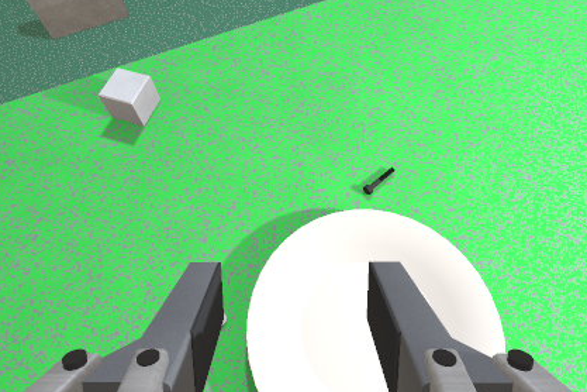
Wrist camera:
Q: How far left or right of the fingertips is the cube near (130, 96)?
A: 16.3 centimeters to the left
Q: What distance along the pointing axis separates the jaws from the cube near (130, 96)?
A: 28.4 centimeters
